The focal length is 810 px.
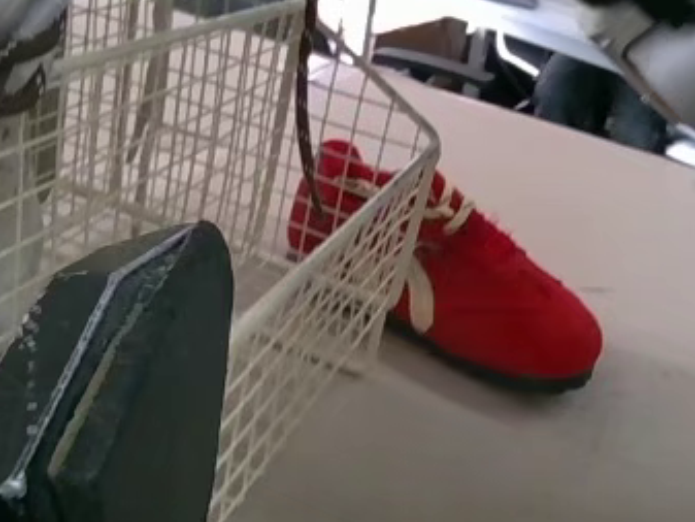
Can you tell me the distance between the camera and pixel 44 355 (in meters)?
0.067

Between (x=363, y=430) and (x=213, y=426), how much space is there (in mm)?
232

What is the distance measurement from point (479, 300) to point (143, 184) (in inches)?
6.23

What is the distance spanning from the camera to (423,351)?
36.9 centimetres

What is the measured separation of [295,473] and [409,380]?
0.255 feet

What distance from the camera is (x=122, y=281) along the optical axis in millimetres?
75

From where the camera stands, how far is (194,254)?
0.087 metres

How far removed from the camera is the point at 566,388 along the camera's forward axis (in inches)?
14.04

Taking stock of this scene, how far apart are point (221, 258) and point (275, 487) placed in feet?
0.651

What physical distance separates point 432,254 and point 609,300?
0.123 metres

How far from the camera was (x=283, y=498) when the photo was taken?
0.276 metres

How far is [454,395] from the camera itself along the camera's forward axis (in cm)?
34.5

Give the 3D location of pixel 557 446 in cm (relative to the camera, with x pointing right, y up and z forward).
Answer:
(8.4, -7.3, 32.6)

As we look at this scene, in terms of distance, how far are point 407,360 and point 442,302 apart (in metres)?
0.030

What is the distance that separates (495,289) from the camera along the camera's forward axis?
1.180 feet

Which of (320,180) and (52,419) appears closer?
(52,419)

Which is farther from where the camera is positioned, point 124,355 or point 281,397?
point 281,397

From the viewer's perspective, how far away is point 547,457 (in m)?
0.320

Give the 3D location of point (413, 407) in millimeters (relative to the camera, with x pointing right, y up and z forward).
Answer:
(27, -58, 334)

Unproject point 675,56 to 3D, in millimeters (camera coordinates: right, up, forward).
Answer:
(106, 66, 252)
